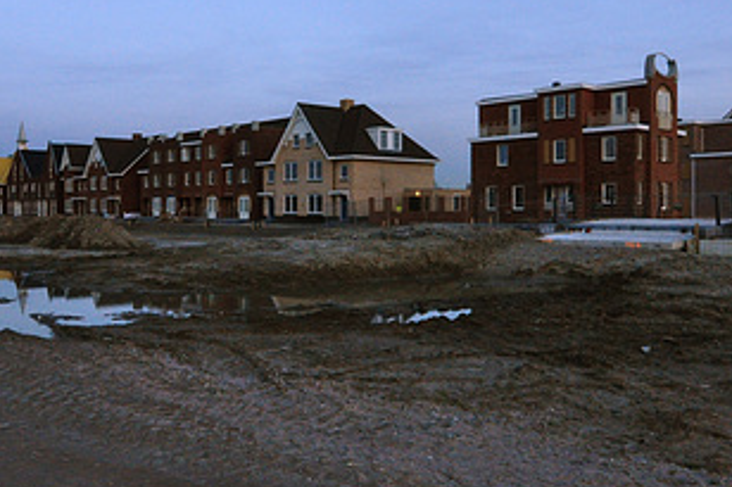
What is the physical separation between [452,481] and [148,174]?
75.7 m

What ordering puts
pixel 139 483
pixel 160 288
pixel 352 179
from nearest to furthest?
pixel 139 483, pixel 160 288, pixel 352 179

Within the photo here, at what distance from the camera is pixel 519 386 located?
30.4 feet

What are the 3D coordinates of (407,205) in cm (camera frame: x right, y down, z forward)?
(301, -293, 5949)

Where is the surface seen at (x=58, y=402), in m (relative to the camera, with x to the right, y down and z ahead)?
(-3.28, 1.69, 8.12)

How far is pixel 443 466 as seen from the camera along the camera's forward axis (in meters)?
6.36

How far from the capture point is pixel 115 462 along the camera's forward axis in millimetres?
6299

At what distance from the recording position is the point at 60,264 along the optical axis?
87.4ft

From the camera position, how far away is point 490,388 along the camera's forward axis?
9.16m

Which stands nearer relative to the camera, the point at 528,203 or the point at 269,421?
the point at 269,421

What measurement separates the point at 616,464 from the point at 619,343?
5933 millimetres

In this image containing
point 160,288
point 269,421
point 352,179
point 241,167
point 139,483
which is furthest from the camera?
point 241,167

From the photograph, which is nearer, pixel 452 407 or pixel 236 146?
pixel 452 407

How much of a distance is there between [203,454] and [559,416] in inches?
141

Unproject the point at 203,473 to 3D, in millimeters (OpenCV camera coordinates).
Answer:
(-1279, 1789, 6067)

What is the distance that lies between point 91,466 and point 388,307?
1111 cm

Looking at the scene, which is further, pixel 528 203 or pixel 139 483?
pixel 528 203

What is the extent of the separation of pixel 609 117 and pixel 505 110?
6879mm

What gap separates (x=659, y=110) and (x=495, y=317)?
34.0 m

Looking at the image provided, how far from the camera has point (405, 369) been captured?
1016 centimetres

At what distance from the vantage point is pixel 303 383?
9.19 m

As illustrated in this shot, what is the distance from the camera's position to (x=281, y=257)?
25.6 meters

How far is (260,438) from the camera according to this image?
7.01 m
